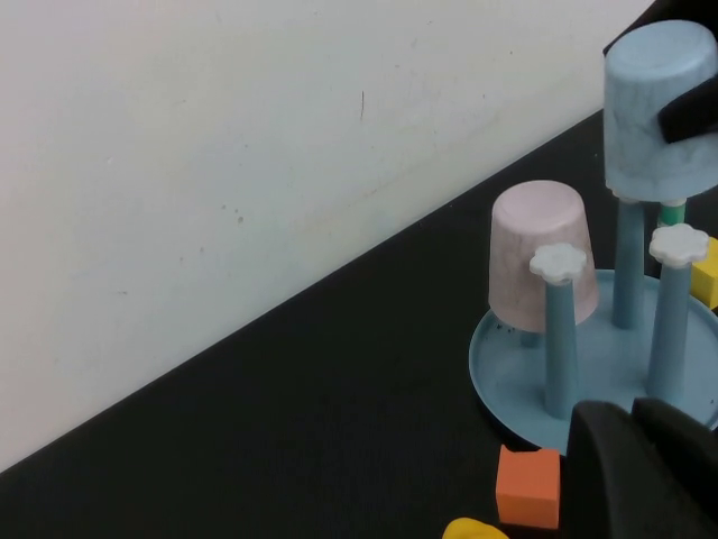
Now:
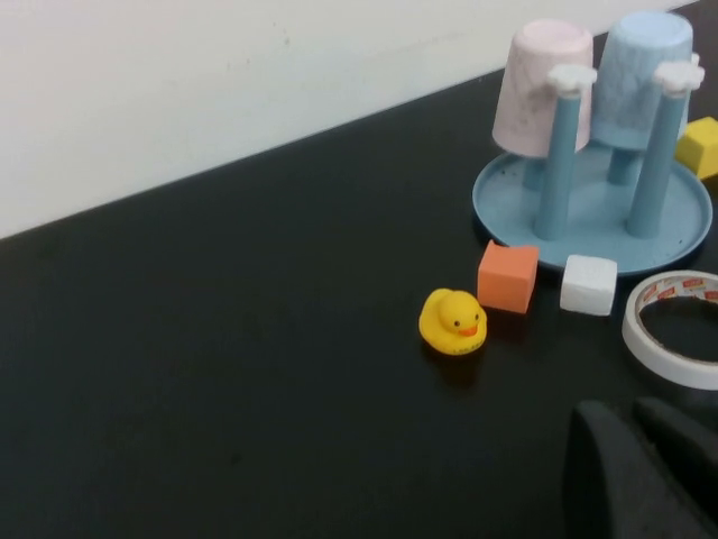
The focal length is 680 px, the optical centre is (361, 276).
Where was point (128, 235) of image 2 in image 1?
[98, 477]
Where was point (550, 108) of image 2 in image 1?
[540, 290]
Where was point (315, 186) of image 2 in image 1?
[297, 377]
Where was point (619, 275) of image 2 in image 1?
hidden
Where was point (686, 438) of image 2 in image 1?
on the gripper
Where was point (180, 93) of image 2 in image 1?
[136, 302]
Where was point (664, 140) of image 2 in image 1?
[675, 309]
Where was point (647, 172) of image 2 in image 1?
[661, 338]
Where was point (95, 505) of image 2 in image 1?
out of view
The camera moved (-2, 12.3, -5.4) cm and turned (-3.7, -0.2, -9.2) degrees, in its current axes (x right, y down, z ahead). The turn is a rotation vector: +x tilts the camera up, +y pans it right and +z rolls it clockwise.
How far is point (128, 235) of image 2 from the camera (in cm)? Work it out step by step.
Match in image 1: (98, 477)
Lens distortion: small
With the camera's turn undone = (98, 477) rotated by (3.7, 0.2, 9.2) degrees = (80, 387)
Disparity in y = 387 - 235 = 152 px
Pixels from centre = 387 - 276 = 111 px
Depth = (focal length * move down - pixels from centre * move ahead) / disparity = (680 * 12.3 - 111 * (-5.4)) / 152 = (8364 - (-599.4)) / 152 = 8963.4 / 152 = 59.0 cm
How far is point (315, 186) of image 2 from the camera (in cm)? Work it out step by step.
Match in image 1: (297, 377)
Lens distortion: small
With the camera's turn undone = (297, 377) rotated by (3.7, 0.2, 9.2) degrees = (288, 321)
Disparity in y = 321 - 186 = 135 px
Pixels from centre = 321 - 276 = 45 px
Depth = (focal length * move down - pixels from centre * move ahead) / disparity = (680 * 12.3 - 45 * (-5.4)) / 135 = (8364 - (-243)) / 135 = 8607 / 135 = 63.8 cm
